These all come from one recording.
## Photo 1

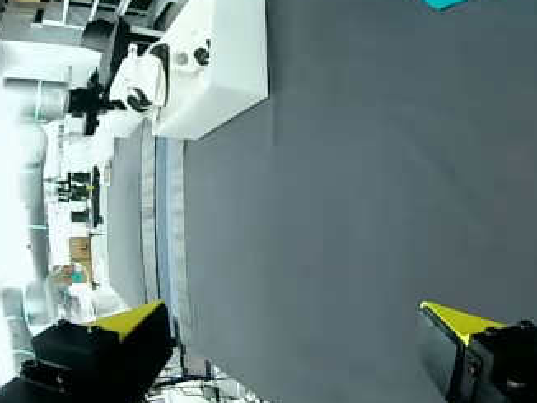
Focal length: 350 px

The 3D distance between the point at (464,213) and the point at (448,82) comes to 16.6 cm.
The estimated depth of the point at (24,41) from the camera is 367.1 cm.
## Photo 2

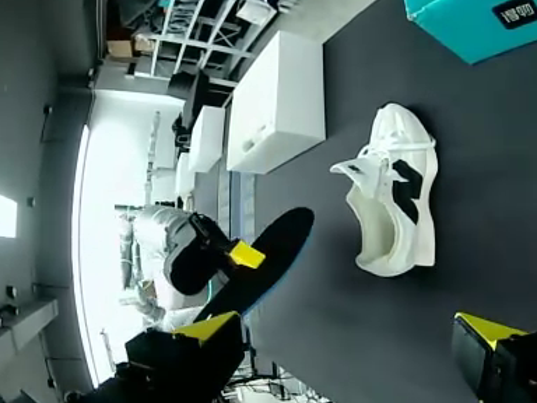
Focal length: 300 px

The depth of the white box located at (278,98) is 65.7 cm.
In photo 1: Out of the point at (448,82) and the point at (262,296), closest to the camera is the point at (448,82).
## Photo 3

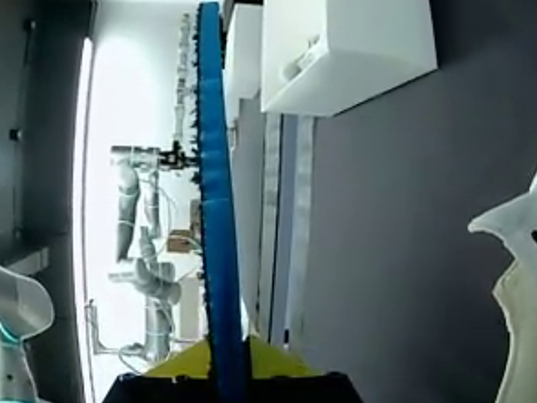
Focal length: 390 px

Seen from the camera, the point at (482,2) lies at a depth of 30.4 cm.
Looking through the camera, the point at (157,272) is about 161.0 cm away.
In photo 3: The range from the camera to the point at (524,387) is 17.3 cm.
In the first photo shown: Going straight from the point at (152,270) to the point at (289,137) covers 106.3 cm.
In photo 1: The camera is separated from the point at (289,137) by 64.7 cm.
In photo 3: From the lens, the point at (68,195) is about 446.3 cm away.
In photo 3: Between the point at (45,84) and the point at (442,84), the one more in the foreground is the point at (442,84).
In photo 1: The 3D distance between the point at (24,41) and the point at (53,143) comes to 168.6 cm.
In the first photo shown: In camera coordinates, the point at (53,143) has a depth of 388.7 cm.
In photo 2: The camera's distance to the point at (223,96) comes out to 416.9 cm.
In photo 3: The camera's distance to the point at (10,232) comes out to 402.6 cm.
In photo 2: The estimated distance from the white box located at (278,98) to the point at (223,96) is 382.2 cm.
